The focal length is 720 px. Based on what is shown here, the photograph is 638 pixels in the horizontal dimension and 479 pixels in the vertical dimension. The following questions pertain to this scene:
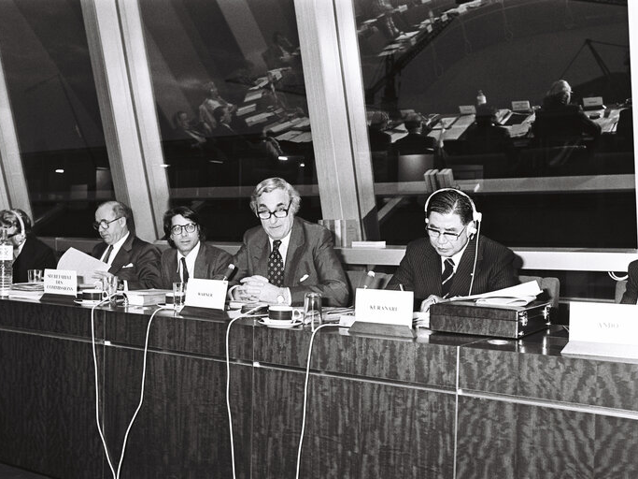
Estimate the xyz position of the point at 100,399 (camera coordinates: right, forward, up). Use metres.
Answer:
(-0.80, 2.61, -0.58)

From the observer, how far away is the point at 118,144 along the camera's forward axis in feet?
16.9

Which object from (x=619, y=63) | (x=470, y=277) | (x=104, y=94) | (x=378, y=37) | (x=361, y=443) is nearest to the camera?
(x=361, y=443)

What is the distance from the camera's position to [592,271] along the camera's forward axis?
3.47 m

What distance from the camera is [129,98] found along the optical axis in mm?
5108

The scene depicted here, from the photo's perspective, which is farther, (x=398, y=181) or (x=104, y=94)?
(x=104, y=94)

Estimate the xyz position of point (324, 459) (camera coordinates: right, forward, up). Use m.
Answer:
(0.02, 2.06, -0.63)

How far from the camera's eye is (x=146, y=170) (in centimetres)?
521

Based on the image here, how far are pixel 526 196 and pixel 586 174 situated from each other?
1.07 ft

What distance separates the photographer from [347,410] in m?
2.03

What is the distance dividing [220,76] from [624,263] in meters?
2.80

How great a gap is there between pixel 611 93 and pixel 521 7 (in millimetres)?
630

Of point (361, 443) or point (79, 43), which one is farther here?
point (79, 43)

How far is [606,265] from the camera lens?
3.33m

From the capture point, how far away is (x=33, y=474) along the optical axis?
2.79 m

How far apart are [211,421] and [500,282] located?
120cm

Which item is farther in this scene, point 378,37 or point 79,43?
point 79,43

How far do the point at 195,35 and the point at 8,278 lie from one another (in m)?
2.29

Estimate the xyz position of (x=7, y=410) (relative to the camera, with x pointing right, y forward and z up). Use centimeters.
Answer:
(-127, 290, -69)

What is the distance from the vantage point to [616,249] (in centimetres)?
343

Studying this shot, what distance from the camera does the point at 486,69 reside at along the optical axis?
3.77 meters

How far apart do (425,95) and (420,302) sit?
158 centimetres

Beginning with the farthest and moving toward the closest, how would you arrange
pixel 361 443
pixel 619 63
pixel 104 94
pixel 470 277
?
pixel 104 94 → pixel 619 63 → pixel 470 277 → pixel 361 443
